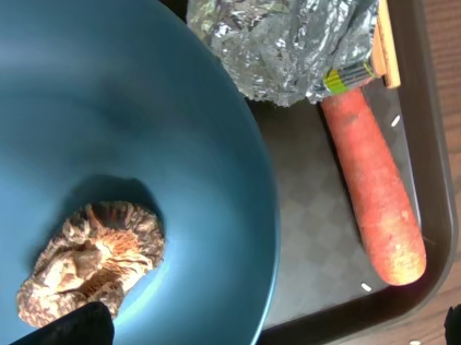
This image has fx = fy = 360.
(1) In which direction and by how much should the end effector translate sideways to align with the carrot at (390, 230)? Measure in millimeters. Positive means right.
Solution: 53
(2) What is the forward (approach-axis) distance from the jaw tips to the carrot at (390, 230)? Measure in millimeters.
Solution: 77
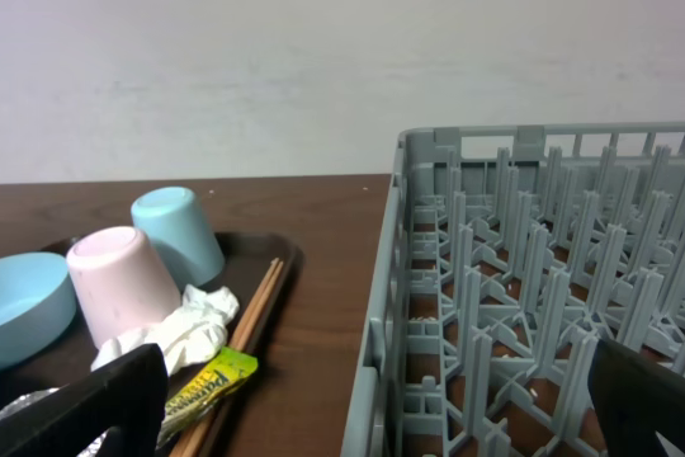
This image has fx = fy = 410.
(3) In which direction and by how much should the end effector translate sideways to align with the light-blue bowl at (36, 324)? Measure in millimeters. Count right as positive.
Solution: -270
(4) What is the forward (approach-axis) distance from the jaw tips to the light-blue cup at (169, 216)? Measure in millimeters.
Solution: 263
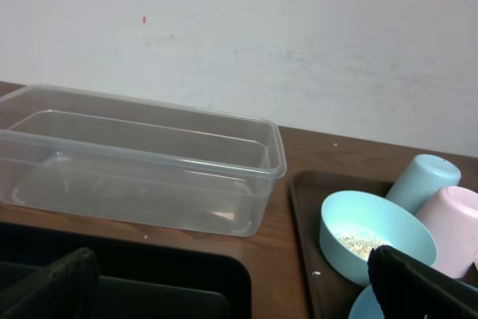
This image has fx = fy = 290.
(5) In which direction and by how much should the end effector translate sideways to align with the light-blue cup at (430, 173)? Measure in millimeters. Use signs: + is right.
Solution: 246
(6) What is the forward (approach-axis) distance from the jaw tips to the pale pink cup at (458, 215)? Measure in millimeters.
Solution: 170
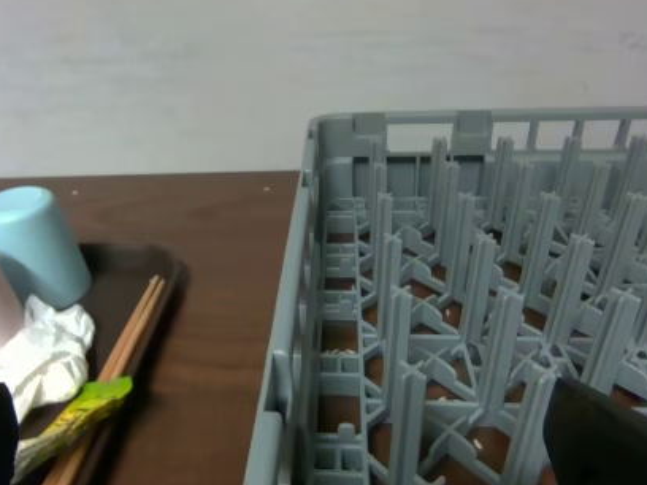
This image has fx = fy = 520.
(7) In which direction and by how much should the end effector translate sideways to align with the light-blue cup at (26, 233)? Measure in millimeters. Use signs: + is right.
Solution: -188
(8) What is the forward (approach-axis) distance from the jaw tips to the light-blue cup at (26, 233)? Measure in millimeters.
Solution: 264
